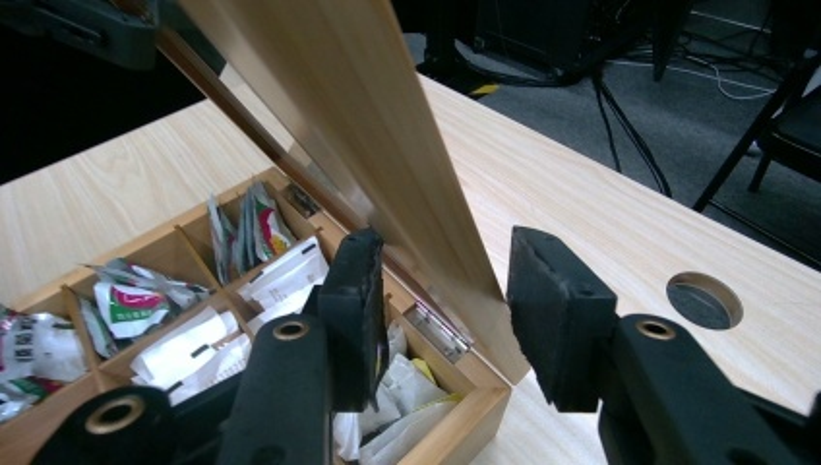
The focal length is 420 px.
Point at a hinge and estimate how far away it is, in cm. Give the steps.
Pixel: (448, 341)
Endpoints: (415, 308), (462, 354)
Apparent size = √((462 − 415)² + (354 − 308)²) = 66 px
Actual size ≈ 3.5 cm
Distance from the camera = focal length × actual size ÷ apparent size = 420 × 3.5 ÷ 66 = 22.3 cm
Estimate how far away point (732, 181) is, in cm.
125.8
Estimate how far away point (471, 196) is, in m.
0.39
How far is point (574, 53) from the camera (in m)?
1.55
